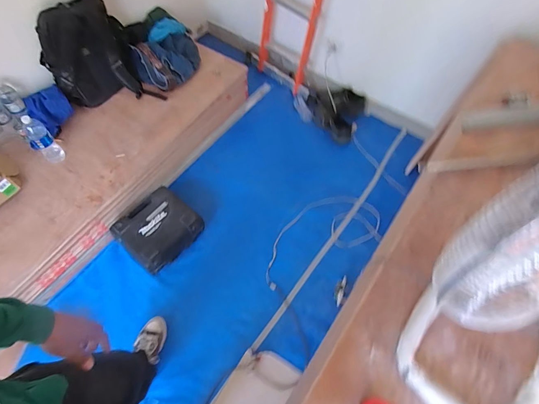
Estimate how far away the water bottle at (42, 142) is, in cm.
138.4
